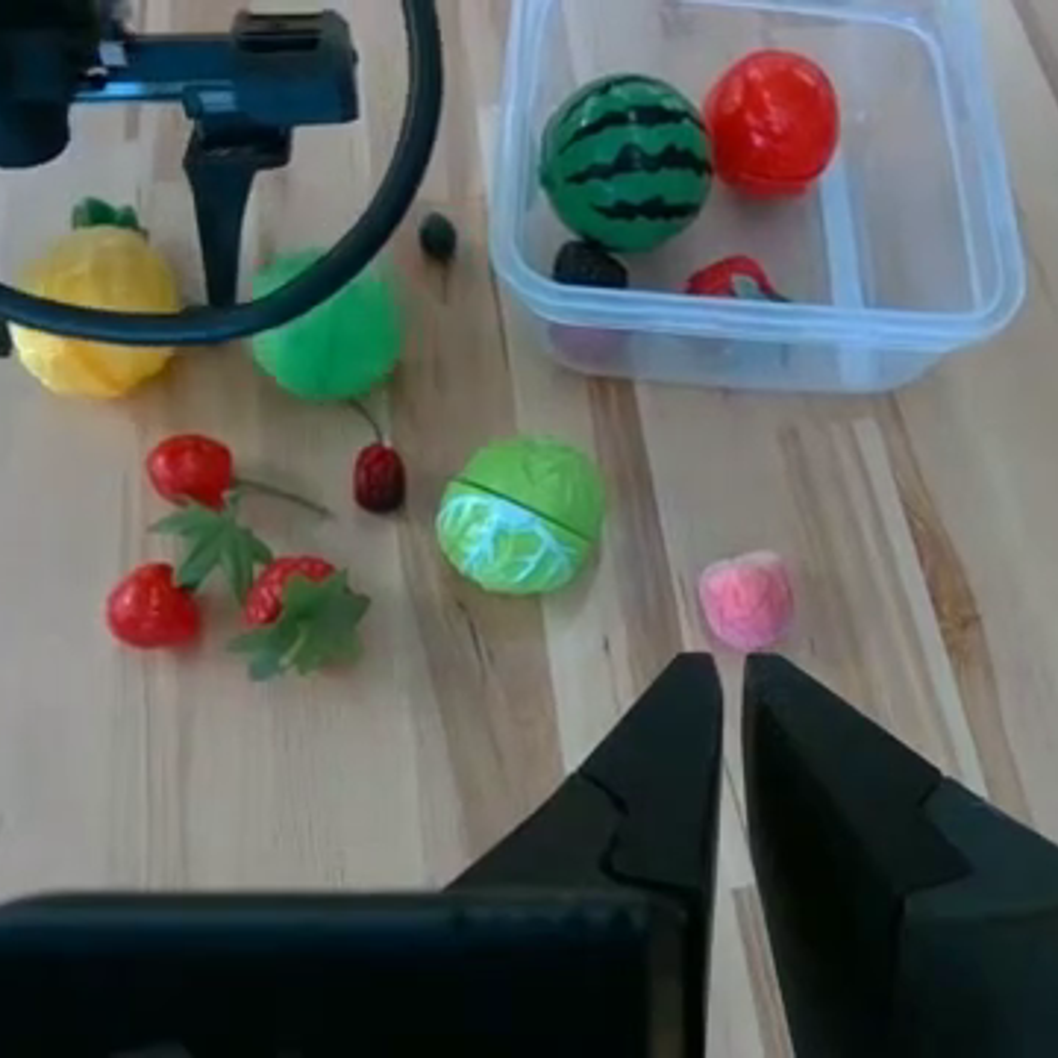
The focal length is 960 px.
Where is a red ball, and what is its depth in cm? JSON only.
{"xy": [774, 107], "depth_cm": 34.9}
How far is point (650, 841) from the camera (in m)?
0.064
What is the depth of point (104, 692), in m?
0.286
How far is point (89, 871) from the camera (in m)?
0.266
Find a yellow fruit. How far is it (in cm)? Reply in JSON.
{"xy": [101, 268], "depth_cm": 30.3}
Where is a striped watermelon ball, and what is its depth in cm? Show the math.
Pixel: (630, 142)
Opposite edges: (567, 224), (690, 101)
Span in the image = √((690 − 567)² + (224 − 101)²) = 174 px
Physical span ≈ 6.1 cm
Depth = focal length × physical span ÷ span in the image = 960 × 6.1 ÷ 174 = 33.7 cm
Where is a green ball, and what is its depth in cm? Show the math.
Pixel: (524, 501)
Opposite edges: (439, 517), (603, 517)
Span in the image = 603 − 439 = 164 px
Physical span ≈ 5.1 cm
Depth = focal length × physical span ÷ span in the image = 960 × 5.1 ÷ 164 = 29.9 cm
